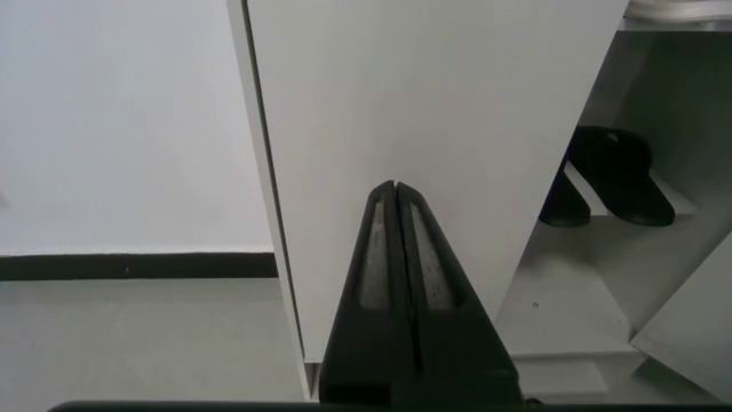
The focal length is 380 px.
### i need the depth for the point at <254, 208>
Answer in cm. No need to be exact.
Approximately 63 centimetres.

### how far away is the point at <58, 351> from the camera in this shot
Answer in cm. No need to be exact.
Approximately 62 centimetres.

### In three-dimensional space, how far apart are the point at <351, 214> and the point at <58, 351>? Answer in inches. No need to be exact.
About 25 inches.

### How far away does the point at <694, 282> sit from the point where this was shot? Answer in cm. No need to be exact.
It's about 40 centimetres away.

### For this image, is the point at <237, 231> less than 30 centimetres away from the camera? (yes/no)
No.

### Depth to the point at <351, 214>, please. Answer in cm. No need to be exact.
It's 30 centimetres away.

